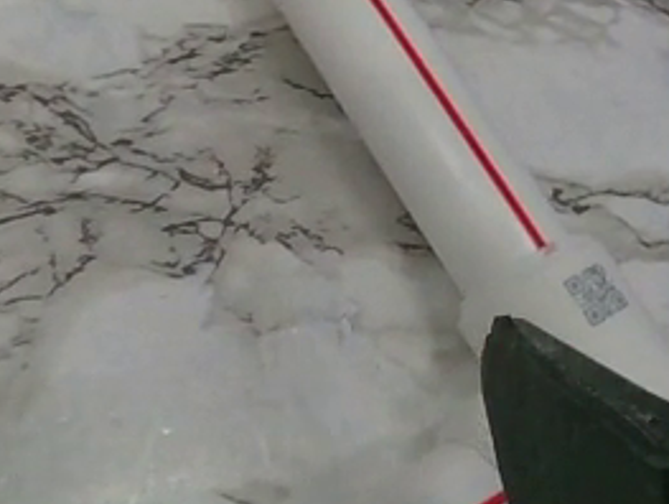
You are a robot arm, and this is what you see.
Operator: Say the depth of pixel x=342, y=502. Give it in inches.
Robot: 7.9 inches
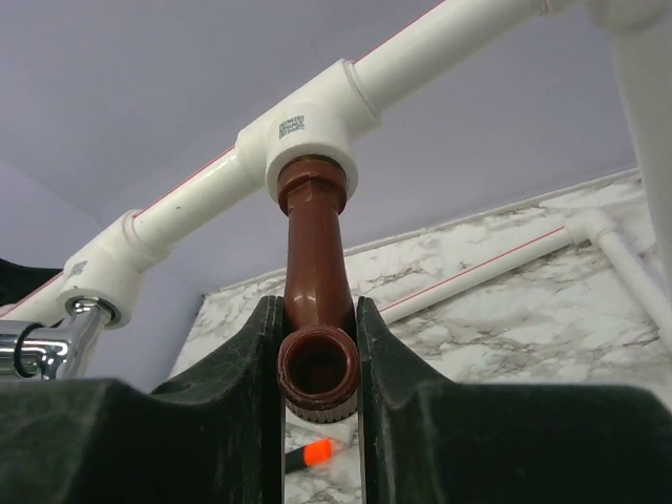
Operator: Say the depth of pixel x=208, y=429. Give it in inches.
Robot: 2.1 inches
